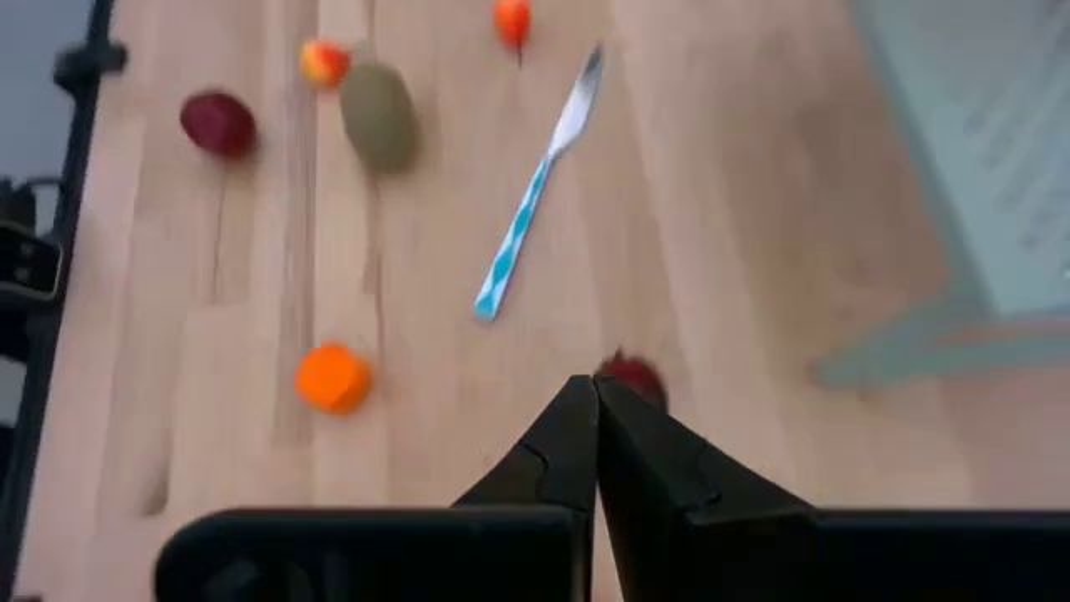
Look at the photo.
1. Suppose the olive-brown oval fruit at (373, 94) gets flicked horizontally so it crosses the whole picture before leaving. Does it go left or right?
right
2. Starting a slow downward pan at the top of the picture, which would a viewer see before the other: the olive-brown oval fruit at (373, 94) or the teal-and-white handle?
the olive-brown oval fruit
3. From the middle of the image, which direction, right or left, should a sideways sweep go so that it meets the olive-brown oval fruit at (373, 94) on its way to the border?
left
